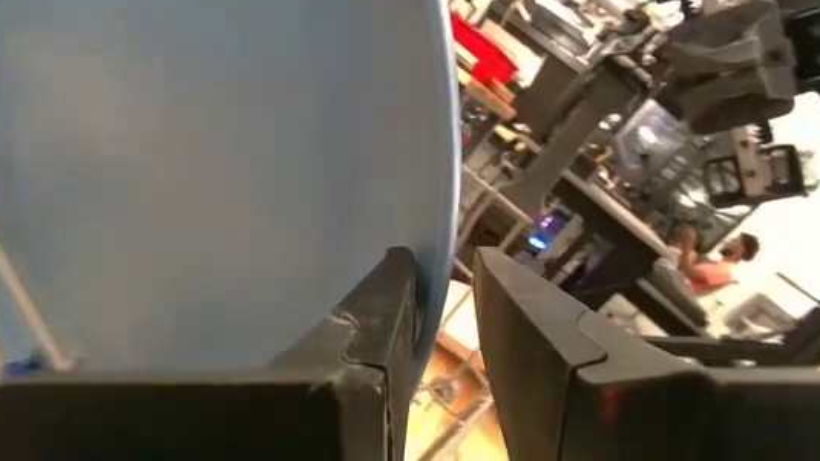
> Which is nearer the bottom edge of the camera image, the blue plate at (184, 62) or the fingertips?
The fingertips
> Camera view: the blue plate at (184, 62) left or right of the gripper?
Left
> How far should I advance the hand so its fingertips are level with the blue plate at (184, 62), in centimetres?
About 5.8 cm
